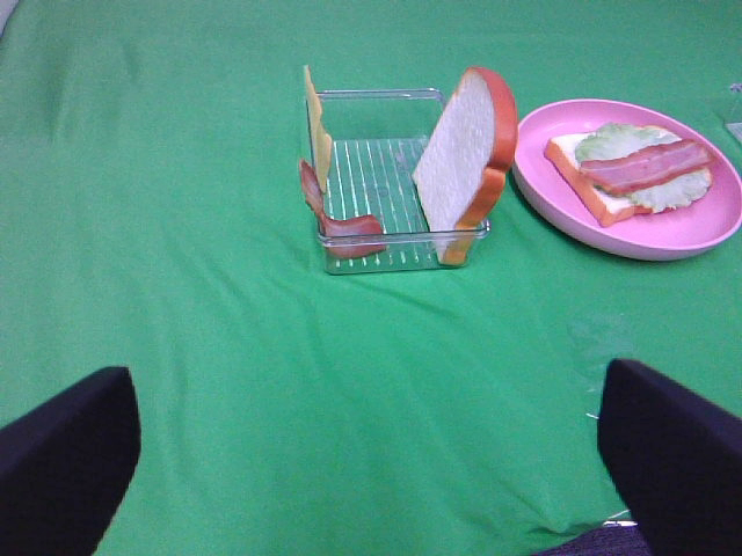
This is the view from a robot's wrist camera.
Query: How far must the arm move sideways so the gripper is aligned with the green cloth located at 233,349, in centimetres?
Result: Left: 9.3 cm
